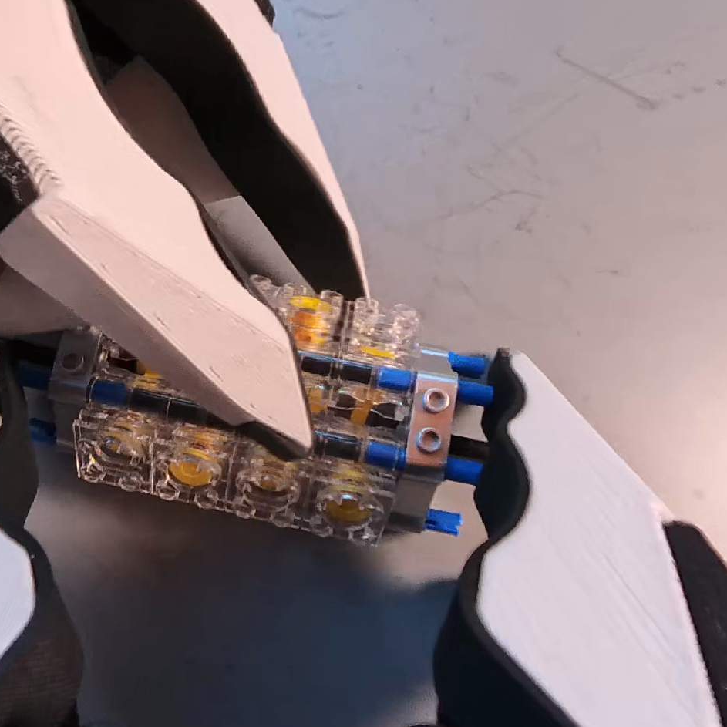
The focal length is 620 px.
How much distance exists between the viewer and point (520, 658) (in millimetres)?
69

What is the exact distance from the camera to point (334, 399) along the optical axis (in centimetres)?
12.6

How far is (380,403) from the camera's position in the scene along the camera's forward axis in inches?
4.97

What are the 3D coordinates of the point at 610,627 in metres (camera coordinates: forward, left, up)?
(0.075, -0.027, -0.031)

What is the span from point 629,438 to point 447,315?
0.051 metres

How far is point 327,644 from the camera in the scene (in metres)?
0.135

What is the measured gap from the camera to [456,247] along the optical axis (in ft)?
0.544

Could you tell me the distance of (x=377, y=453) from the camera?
0.402 feet

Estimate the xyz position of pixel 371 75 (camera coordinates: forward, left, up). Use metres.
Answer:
(0.176, 0.000, 0.077)

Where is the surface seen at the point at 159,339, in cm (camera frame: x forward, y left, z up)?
(9.1, 3.2, 0.3)

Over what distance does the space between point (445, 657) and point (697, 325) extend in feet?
0.399

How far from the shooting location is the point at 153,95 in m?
0.125

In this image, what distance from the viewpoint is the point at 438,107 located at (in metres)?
0.176

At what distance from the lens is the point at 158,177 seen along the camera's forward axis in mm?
90
